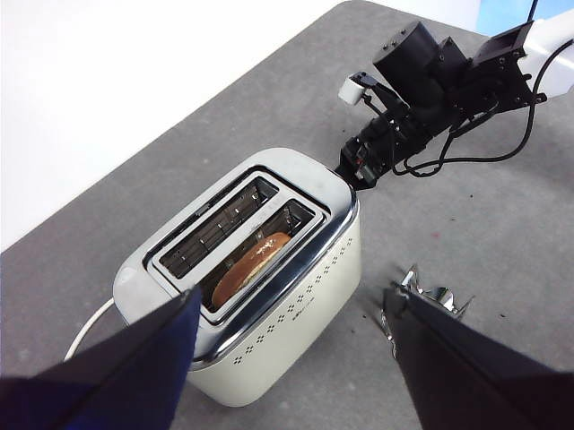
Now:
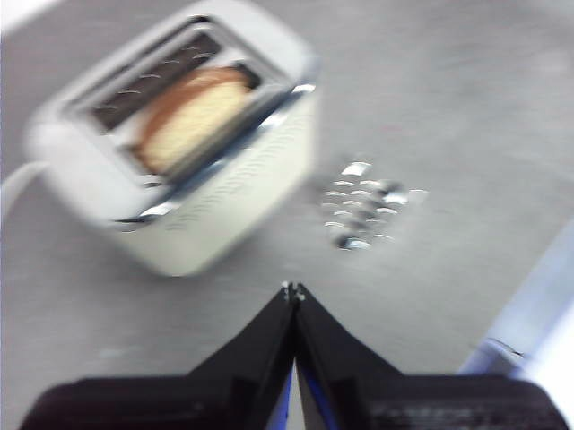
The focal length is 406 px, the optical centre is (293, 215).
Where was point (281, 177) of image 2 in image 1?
[336, 297]
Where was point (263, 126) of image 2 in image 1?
[315, 255]
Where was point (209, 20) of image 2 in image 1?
[263, 167]
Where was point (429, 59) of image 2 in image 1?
[463, 167]
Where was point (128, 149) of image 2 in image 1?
[199, 290]
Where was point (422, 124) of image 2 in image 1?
[468, 228]
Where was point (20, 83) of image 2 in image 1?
[102, 231]
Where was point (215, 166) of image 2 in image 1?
[277, 297]
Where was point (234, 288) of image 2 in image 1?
[301, 414]
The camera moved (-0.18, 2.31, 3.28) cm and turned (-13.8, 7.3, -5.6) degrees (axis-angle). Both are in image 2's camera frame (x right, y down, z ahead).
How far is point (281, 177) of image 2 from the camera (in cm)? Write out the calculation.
Same point in image 1: (336, 297)
Lens distortion: small
Without the rotation = (336, 297) rotated by (13.8, -7.3, 5.6) degrees = (280, 199)
Disparity in y = 199 - 177 = 22 px
Pixels from centre = 199 - 215 = -16 px
Depth = (focal length × move down - pixels from centre × move ahead) / disparity = (406 × 2.31 - (-16) × 3.28) / 22 = (937.86 - (-52.48)) / 22 = 990.34 / 22 = 45.0 cm
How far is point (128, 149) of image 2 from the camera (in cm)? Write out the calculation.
Same point in image 1: (199, 290)
Lens distortion: small
Without the rotation = (199, 290) rotated by (13.8, -7.3, 5.6) degrees = (142, 180)
Disparity in y = 180 - 149 = 31 px
Pixels from centre = 180 - 215 = -35 px
Depth = (focal length × move down - pixels from centre × move ahead) / disparity = (406 × 2.31 - (-35) × 3.28) / 31 = (937.86 - (-114.8)) / 31 = 1052.66 / 31 = 34.0 cm
